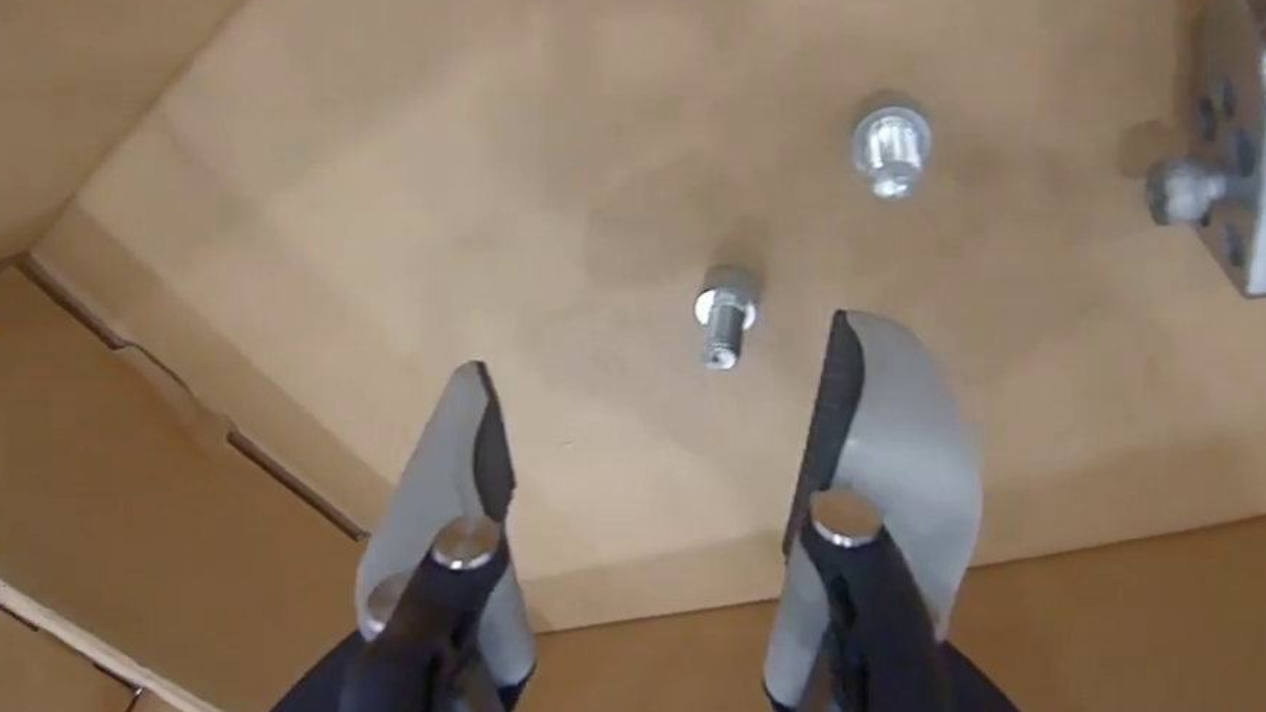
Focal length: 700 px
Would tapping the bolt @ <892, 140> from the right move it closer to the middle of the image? yes
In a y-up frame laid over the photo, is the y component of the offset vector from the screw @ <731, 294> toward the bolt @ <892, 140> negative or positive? positive
